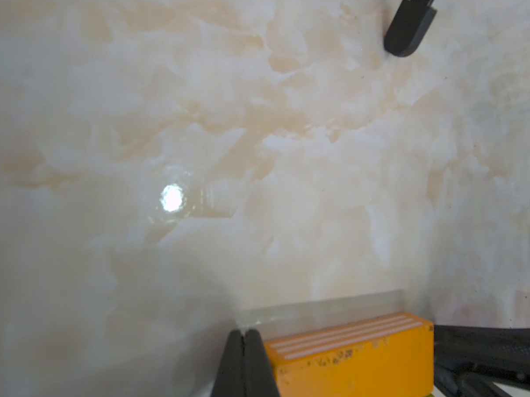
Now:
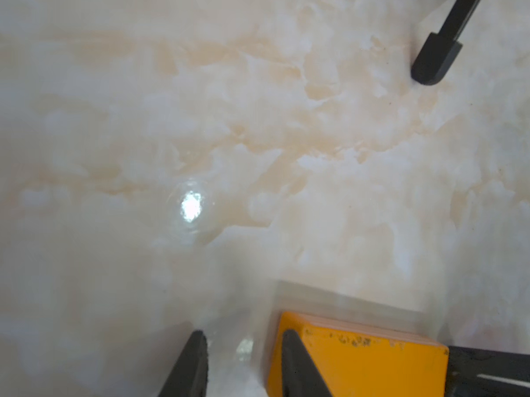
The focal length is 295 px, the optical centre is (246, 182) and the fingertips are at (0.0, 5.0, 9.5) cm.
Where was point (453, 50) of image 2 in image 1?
[427, 16]
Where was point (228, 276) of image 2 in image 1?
[186, 275]
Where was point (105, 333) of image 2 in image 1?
[39, 356]
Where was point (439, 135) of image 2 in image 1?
[414, 110]
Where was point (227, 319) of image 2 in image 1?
[187, 324]
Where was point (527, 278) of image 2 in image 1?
[501, 253]
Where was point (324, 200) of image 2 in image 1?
[295, 184]
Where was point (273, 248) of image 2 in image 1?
[239, 240]
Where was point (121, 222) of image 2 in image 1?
[47, 221]
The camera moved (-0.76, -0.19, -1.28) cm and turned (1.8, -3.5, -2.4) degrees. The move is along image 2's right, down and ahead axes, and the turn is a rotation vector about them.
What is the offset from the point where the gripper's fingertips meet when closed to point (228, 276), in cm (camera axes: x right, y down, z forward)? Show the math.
Match in image 1: (186, 275)
Lens distortion: small
Without the rotation = (186, 275) rotated by (-1.8, 3.5, 2.4) degrees = (200, 282)
Parallax in x = 200 - 228 = -28 px
Pixels from centre = 200 - 246 = -46 px
Depth = (focal length · move right - pixels from centre · move ahead) / parallax = (295 · (-0.76) - (-46) · (-1.28)) / (-28) = (-224.2 - 58.88) / (-28) = -283.08 / (-28) = 10.1 cm
Right of the camera ≈ -0.6 cm
Down from the camera ≈ 3.0 cm
From the fingertips = (right, down, depth) - fingertips = (-0.6, 3.0, 10.1) - (0.0, 5.0, 9.5) = (-0.6, -2.0, 0.6) cm
Between the fingers? maybe
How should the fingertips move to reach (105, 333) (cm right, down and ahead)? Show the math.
Match in image 1: (39, 356)
Lens distortion: small
Without the rotation = (39, 356) rotated by (-1.8, 3.5, 2.4) degrees = (54, 353)
Parallax in x = 54 - 105 = -51 px
Pixels from centre = 54 - 246 = -192 px
Depth = (focal length · move right - pixels from centre · move ahead) / parallax = (295 · (-0.76) - (-192) · (-1.28)) / (-51) = (-224.2 - 245.76) / (-51) = -469.96 / (-51) = 9.2 cm
Right of the camera ≈ -4.4 cm
Down from the camera ≈ 4.4 cm
From the fingertips = (right, down, depth) - fingertips = (-4.4, 4.4, 9.2) - (0.0, 5.0, 9.5) = (-4.4, -0.6, -0.3) cm
Between the fingers? maybe
